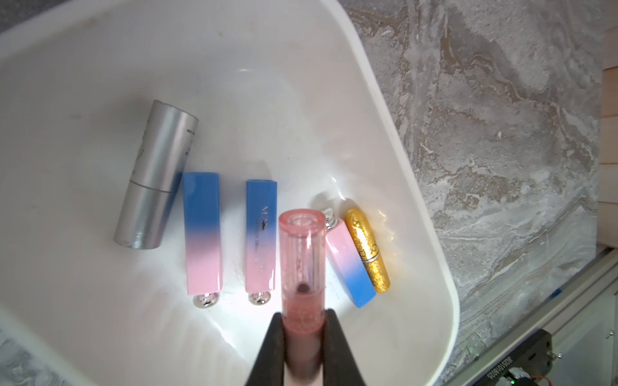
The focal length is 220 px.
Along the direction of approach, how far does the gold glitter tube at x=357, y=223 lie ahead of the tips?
approx. 0.076 metres
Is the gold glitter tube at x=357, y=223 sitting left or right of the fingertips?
right
